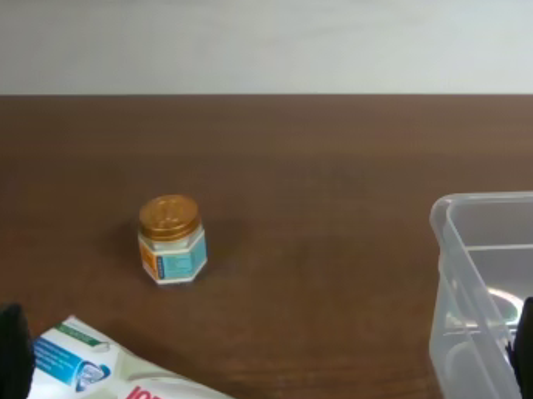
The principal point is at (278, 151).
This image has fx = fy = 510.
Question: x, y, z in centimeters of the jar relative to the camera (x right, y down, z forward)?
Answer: (-6.9, 4.8, 32.5)

